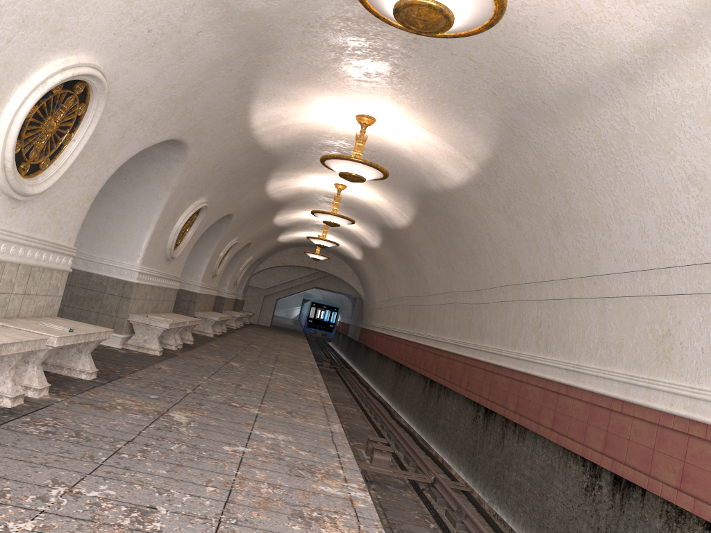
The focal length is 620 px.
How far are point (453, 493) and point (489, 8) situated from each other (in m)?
6.35

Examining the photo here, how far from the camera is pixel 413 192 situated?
11538mm

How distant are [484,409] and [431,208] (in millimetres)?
3775

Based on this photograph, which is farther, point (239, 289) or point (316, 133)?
point (239, 289)

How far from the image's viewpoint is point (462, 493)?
9.26 meters

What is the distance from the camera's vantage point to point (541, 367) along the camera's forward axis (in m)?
7.83

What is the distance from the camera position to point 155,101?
6.18 metres

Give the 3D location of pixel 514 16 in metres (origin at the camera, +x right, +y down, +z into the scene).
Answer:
(1.33, -2.09, 5.13)

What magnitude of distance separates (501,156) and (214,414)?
14.9 ft

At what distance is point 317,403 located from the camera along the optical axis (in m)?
7.92

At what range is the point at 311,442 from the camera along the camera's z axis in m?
5.47

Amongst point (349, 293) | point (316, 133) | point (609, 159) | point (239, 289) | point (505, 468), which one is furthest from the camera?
point (349, 293)

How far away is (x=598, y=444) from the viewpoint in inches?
241

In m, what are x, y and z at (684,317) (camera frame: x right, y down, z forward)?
(2.74, 0.42, 5.12)

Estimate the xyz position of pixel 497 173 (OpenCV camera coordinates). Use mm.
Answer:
(1848, -1215, 8012)

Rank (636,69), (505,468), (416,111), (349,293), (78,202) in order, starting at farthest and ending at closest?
(349,293)
(505,468)
(416,111)
(78,202)
(636,69)

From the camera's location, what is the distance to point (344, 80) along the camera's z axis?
751 cm

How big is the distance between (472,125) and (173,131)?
3.56 m

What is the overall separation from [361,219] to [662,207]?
39.1 feet

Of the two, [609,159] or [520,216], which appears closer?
[609,159]

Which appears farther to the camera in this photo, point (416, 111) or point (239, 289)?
point (239, 289)

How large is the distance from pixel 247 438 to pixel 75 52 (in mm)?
3243

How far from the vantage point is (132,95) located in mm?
5719
